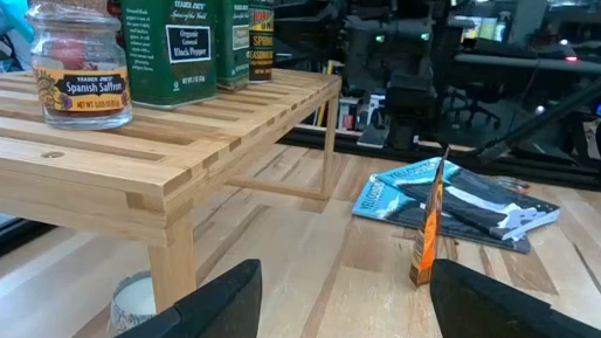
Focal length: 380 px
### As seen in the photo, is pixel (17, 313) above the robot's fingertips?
No.

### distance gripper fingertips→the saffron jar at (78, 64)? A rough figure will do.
0.16 meters in a straight line.

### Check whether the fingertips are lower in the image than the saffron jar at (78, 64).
Yes.

